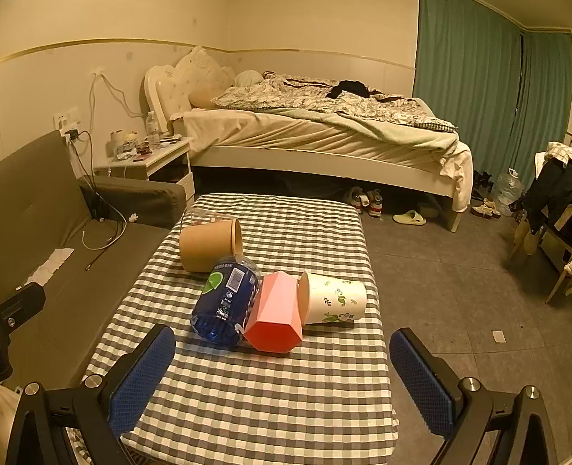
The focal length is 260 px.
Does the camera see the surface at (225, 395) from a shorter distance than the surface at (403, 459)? Yes.
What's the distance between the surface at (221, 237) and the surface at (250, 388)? 20.9 cm.
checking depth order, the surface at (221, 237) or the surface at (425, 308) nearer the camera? The surface at (221, 237).
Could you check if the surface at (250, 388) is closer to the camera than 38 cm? Yes.
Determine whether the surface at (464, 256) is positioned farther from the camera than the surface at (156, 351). Yes.
